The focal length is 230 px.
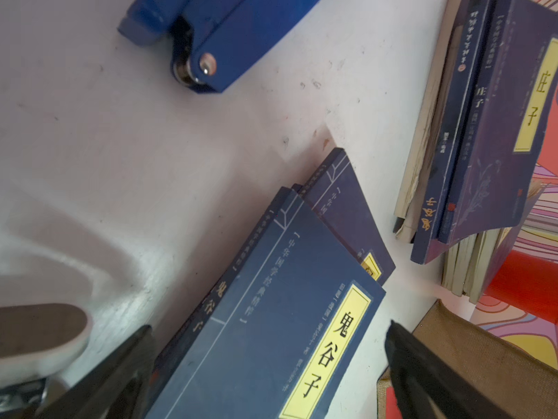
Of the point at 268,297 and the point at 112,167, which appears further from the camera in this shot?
the point at 268,297

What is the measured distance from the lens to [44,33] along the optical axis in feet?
0.23

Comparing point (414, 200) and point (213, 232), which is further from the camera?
point (414, 200)

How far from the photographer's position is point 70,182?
0.267 feet

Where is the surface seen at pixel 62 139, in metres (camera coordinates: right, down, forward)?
(-0.075, -0.023, 0.077)

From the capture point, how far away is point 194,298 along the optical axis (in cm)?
12.7

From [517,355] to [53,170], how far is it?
20.88 inches

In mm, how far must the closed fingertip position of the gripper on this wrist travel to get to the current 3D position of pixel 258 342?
34

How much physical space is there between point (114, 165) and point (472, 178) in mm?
271

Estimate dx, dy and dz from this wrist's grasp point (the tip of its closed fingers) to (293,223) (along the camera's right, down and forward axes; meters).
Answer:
(0.012, -0.042, 0.024)

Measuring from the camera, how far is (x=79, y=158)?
8.1 cm

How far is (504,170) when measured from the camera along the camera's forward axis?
0.25 metres

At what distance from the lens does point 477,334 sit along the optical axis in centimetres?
38.0

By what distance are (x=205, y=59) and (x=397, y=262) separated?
0.28 meters

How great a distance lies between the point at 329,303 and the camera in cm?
15.4

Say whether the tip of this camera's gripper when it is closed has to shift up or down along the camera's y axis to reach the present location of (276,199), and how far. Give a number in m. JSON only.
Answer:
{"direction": "up", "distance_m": 0.054}

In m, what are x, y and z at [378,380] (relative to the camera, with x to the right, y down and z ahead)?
(0.140, 0.226, 0.342)

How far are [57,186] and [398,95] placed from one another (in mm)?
227

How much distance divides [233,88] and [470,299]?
43.7cm

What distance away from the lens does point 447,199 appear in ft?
0.73

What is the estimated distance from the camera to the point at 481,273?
0.34 m

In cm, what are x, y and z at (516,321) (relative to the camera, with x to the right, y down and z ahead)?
(65.9, 29.1, 69.0)

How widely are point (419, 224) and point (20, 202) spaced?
10.52 inches

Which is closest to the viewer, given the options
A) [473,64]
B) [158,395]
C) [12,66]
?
[12,66]

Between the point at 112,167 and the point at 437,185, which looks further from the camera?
the point at 437,185

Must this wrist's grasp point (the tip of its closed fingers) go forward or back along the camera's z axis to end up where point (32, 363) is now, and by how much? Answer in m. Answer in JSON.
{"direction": "back", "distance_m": 0.028}

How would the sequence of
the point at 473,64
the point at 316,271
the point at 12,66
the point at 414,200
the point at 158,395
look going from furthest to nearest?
the point at 414,200
the point at 473,64
the point at 316,271
the point at 158,395
the point at 12,66
